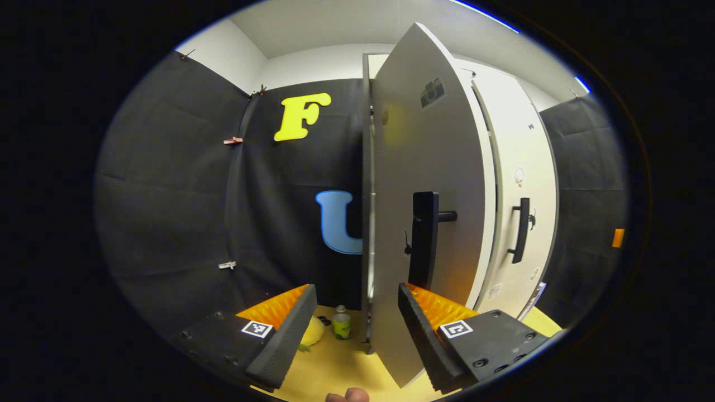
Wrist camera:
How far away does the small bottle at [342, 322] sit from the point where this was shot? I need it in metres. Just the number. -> 0.48
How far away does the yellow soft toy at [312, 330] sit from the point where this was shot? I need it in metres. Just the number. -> 0.46
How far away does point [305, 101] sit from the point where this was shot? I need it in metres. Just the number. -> 0.77
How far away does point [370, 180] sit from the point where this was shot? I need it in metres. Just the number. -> 0.35
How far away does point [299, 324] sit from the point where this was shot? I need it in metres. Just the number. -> 0.09
